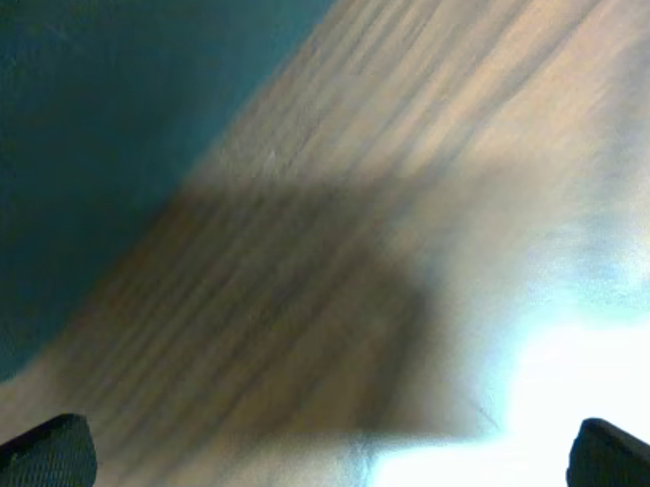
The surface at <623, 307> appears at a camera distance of 14.0 centimetres.
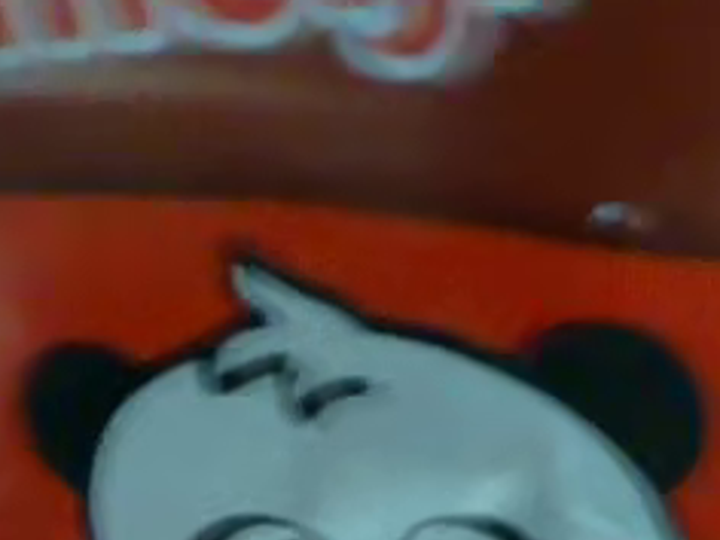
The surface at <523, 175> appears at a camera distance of 3.7 centimetres.
